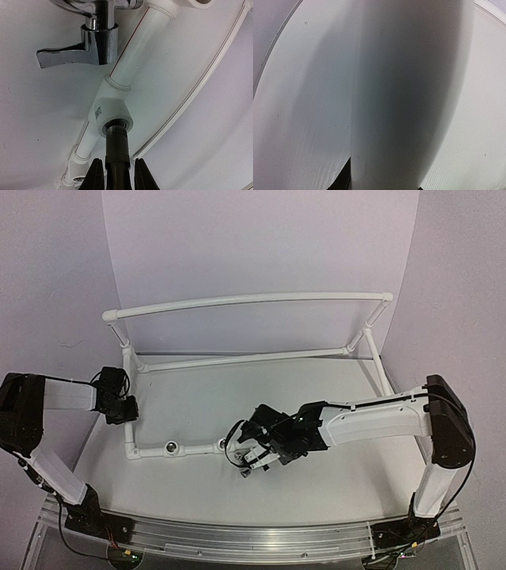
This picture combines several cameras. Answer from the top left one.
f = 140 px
<question>Say the depth of the printed label seen at <98, 112>.</question>
<answer>0.135 m</answer>
<question>Say the depth of the socket seen at <112, 107>.</question>
<answer>0.133 m</answer>
<question>Say the depth of the spot at pixel <45, 173>.</question>
<answer>0.232 m</answer>
<question>Say the depth of the spot at pixel <239, 114>.</question>
<answer>0.416 m</answer>
